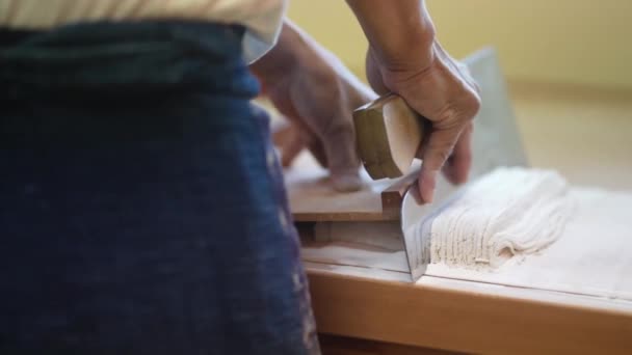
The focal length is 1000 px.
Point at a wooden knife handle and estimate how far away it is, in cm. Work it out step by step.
Location: (389, 136)
Edge pixels: (385, 176), (392, 93)
Size in pixels = sqrt((392 - 385)^2 + (176 - 93)^2) = 83 px
True size ≈ 8.8 cm
Distance from the camera = focal length * true size / size in pixels = 1000 * 8.8 / 83 = 106.0 cm
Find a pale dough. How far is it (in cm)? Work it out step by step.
Location: (501, 219)
Edge pixels: (430, 248), (568, 190)
Size in pixels = sqrt((568 - 430)^2 + (248 - 190)^2) = 150 px
True size ≈ 16.4 cm
Distance from the camera = focal length * true size / size in pixels = 1000 * 16.4 / 150 = 109.3 cm
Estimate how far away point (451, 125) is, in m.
1.110
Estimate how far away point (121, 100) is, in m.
0.846
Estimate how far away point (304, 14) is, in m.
1.385
